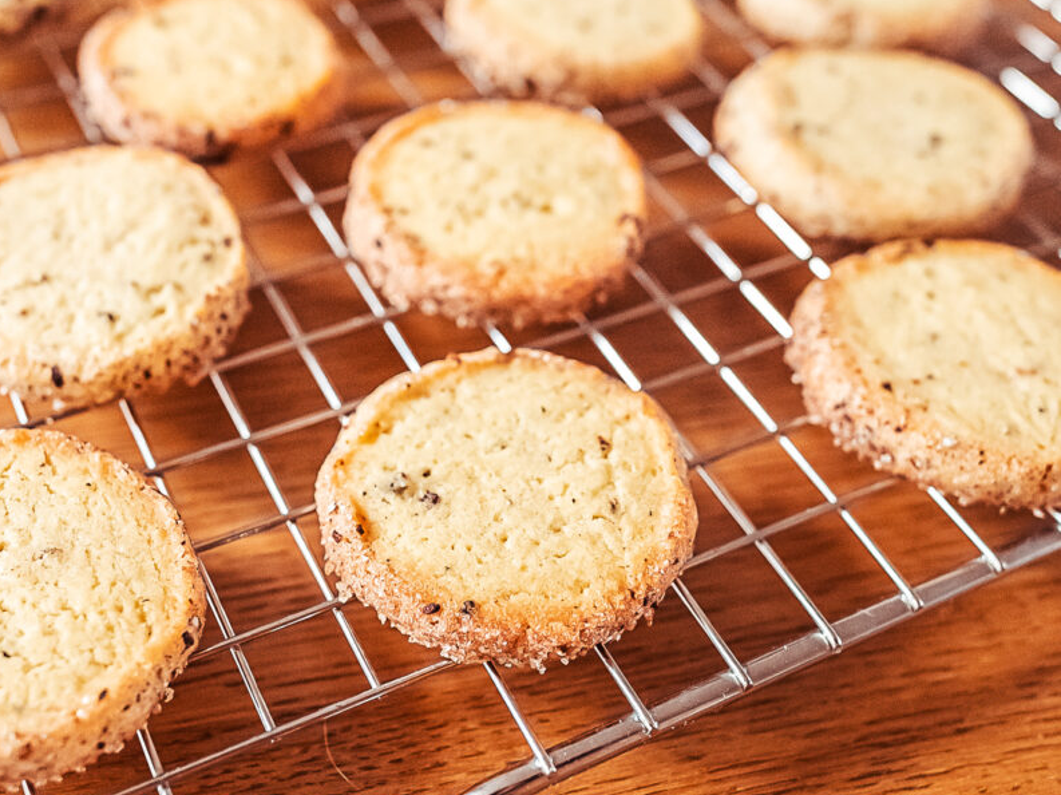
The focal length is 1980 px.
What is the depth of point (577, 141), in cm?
31.5
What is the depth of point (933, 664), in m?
0.266
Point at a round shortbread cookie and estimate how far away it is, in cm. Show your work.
Position in the image: (507, 506)
Edge pixels: (316, 499), (696, 514)
Size in the image = √((696 - 316)² + (514 - 499)²) = 380 px
Physical size ≈ 5.0 cm
Depth = focal length · physical size / size in the image = 1980 · 5.0 / 380 = 26.1 cm
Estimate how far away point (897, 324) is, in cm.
28.9
